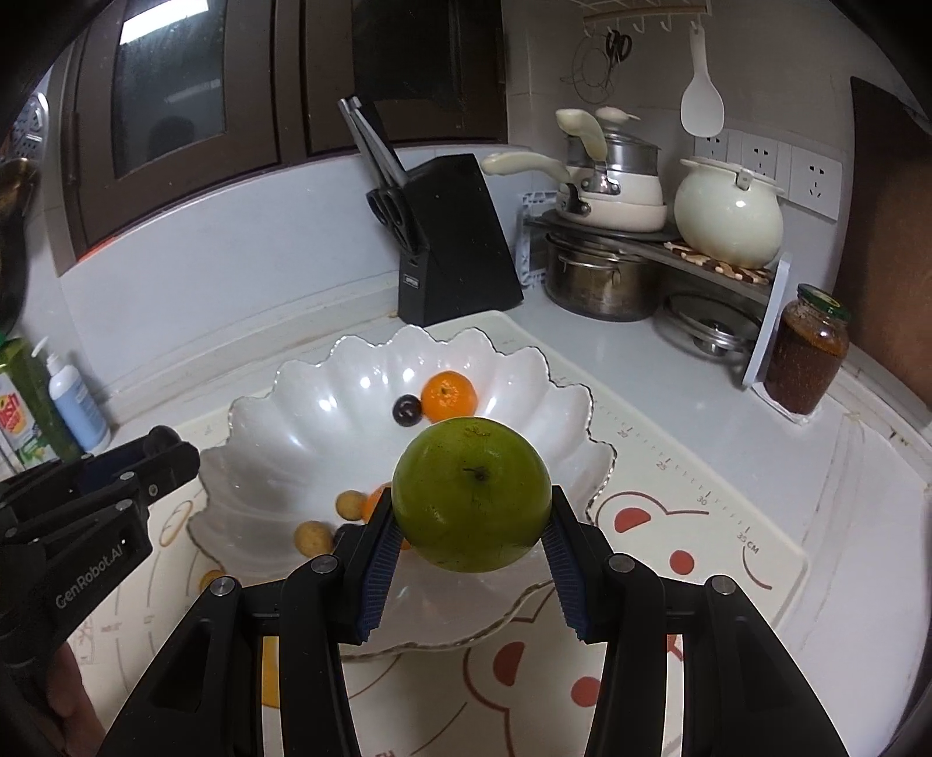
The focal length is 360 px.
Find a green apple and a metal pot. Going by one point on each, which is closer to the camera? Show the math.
Green apple: at (470, 484), depth ~ 9.0 cm
Metal pot: at (597, 282), depth ~ 46.5 cm
Compare the depths: 9.0 < 46.5
Closer: green apple
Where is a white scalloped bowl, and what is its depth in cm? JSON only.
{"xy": [325, 435], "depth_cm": 30.7}
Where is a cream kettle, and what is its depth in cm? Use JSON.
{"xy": [726, 208], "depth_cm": 29.6}
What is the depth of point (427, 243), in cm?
39.8
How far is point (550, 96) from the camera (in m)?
0.450
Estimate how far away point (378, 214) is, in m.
0.412
